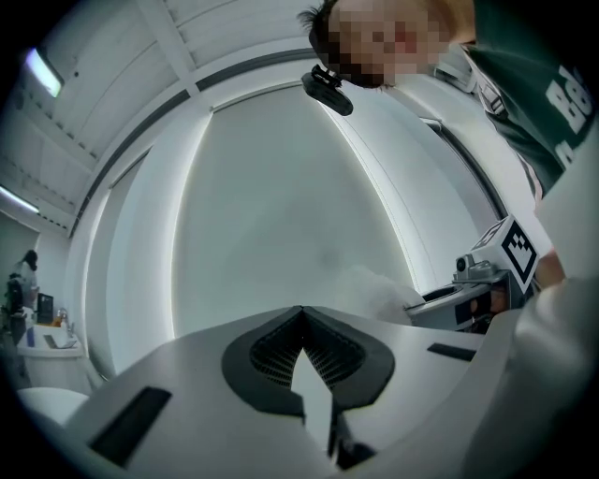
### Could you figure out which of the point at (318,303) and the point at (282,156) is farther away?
point at (282,156)

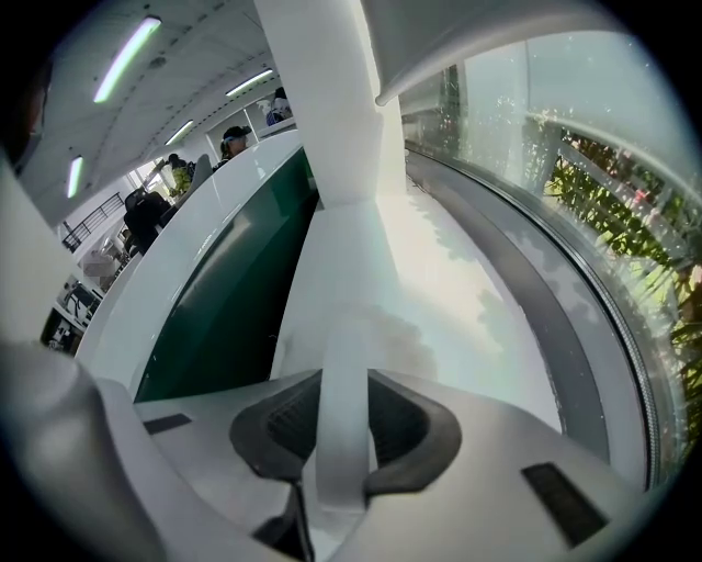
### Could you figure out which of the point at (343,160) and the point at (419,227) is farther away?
point at (343,160)

